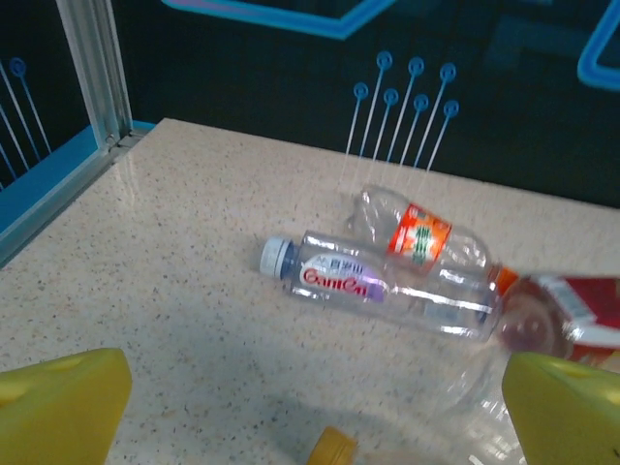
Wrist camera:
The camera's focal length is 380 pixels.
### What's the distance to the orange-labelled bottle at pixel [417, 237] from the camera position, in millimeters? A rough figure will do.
That's 320 mm.

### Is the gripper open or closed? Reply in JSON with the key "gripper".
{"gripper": "open"}

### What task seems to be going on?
Picking up or sorting plastic items

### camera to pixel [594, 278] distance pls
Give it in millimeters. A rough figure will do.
283 mm.

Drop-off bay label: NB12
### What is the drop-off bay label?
NB12

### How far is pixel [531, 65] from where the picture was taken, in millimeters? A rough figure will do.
About 410 mm from the camera.

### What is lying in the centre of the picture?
It is a clear plastic bottle with a white cap.

